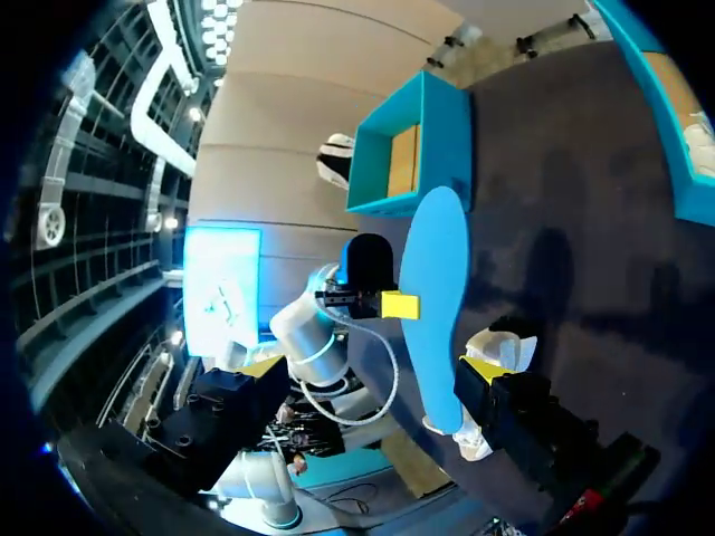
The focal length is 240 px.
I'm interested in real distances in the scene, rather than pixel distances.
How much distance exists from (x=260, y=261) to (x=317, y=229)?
1.898 ft

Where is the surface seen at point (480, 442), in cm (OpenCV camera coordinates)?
(18.3, 28.7, 29.4)

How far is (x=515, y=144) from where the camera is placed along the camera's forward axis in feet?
1.082

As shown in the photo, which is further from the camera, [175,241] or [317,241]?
[175,241]

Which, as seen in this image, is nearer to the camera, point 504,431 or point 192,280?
point 504,431

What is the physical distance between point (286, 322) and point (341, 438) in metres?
1.206

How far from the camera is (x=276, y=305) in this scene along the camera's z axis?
1.985m

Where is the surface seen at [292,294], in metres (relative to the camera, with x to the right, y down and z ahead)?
(-0.735, 0.177, 2.039)

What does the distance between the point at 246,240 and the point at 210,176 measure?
668mm

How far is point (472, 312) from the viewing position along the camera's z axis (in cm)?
44.3

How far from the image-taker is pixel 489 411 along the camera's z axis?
73 millimetres

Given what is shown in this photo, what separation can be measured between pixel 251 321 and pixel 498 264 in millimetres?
1795

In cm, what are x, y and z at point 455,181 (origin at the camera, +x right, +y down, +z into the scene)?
(16.0, -18.2, 41.5)

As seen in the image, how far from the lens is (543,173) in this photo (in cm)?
28.9

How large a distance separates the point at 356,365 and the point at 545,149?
3.251 feet

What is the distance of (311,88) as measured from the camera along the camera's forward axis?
5.256ft

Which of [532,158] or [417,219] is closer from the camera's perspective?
[417,219]

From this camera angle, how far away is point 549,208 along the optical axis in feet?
0.949

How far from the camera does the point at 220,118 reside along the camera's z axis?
4.416ft

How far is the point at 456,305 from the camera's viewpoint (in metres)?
0.177

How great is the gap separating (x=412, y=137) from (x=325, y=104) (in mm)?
1679

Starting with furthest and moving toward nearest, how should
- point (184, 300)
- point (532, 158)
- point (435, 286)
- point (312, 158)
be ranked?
point (312, 158)
point (184, 300)
point (532, 158)
point (435, 286)

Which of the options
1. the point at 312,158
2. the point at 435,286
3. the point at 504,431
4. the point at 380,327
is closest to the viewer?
the point at 504,431
